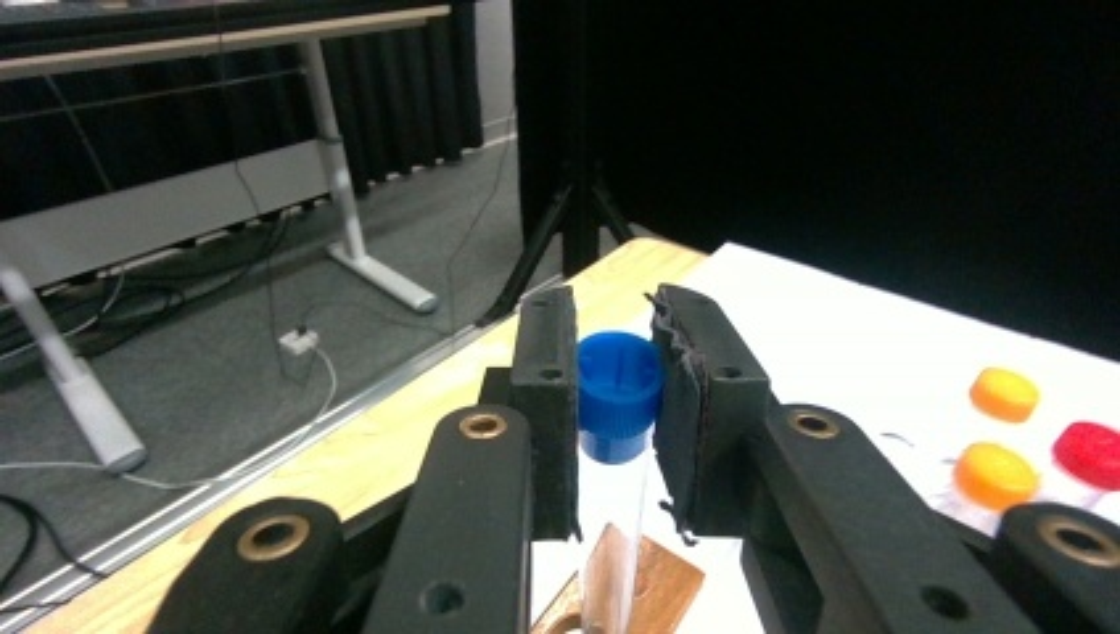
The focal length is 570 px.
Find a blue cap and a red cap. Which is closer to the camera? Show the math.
Blue cap: at (616, 384), depth: about 9.2 cm
Red cap: at (1089, 450), depth: about 17.8 cm
Compare the depths: 9.2 < 17.8
Closer: blue cap
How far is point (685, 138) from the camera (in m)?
1.226
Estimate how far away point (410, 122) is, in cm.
219.0
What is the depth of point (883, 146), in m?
0.923
